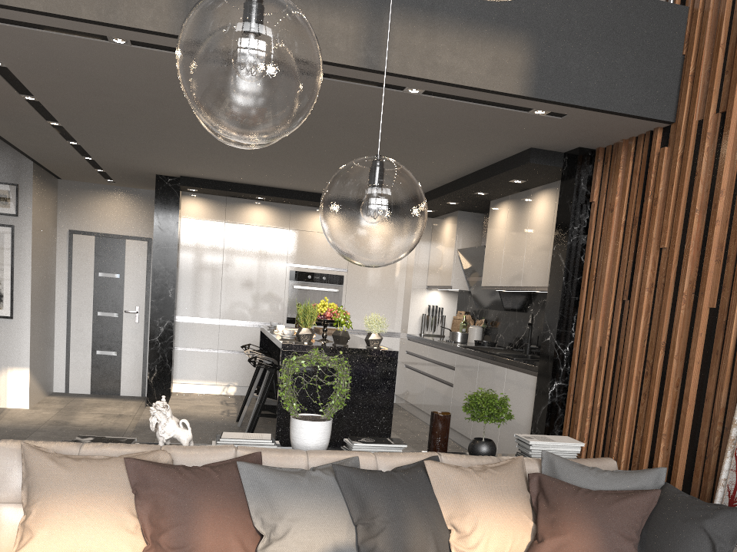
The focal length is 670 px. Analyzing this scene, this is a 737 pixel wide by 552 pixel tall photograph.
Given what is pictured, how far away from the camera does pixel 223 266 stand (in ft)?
26.2

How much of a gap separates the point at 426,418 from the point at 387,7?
4660 mm

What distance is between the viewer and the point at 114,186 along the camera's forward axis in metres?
8.75

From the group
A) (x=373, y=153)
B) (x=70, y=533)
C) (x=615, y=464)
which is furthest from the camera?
(x=373, y=153)

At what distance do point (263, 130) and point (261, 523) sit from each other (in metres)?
1.92

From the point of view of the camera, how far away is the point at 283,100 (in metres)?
1.12

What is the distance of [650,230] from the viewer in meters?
3.94

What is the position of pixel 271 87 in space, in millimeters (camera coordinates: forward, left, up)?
(1100, 148, 284)

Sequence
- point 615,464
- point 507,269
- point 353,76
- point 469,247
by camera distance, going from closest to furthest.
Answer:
point 615,464 → point 353,76 → point 507,269 → point 469,247

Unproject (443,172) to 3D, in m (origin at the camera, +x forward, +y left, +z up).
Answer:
(5.94, -0.63, 0.86)

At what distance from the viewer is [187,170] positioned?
7.05 meters

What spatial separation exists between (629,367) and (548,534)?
5.01 feet

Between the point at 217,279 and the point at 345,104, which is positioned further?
the point at 217,279

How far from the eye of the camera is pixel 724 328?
3.28 meters

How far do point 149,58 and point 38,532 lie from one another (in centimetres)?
241

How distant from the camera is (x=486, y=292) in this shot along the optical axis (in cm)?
696

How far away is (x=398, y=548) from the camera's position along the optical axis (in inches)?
103

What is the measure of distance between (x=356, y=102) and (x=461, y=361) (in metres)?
3.00

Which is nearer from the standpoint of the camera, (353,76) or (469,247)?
(353,76)

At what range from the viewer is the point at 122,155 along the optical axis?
6.56 m

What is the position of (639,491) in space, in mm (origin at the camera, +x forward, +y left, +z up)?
(2906, -1223, -965)

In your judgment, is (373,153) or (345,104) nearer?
(345,104)

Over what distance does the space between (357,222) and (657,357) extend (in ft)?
9.36
